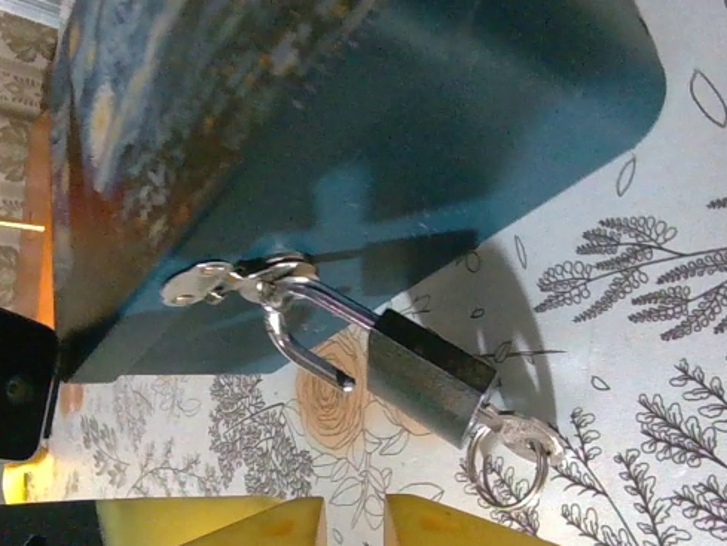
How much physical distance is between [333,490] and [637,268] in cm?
11.8

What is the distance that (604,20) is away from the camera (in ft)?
0.34

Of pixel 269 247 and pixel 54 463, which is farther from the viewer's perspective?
pixel 54 463

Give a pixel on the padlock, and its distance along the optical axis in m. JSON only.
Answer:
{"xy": [430, 375], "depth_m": 0.125}

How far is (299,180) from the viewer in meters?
0.10

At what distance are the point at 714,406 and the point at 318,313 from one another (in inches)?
4.01

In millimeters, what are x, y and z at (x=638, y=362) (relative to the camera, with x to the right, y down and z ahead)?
(55, 18, 117)

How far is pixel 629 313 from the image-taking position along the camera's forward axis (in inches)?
4.69

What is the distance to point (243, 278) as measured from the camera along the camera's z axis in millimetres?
129

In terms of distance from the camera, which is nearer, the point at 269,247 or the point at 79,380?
the point at 269,247

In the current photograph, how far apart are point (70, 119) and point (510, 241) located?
149 mm

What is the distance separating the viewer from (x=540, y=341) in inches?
5.28

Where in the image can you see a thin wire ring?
[525,467]

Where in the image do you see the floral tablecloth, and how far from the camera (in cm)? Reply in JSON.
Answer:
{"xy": [700, 393], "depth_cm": 10.7}

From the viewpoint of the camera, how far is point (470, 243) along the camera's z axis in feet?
0.49

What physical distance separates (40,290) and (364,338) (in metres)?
0.42

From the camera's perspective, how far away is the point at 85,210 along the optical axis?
0.17m

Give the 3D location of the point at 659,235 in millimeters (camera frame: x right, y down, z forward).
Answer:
(59, -7, 116)

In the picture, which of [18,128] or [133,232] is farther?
[18,128]

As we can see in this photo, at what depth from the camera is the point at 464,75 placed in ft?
0.29

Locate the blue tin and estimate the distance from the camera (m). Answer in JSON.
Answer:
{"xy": [463, 81], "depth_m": 0.089}
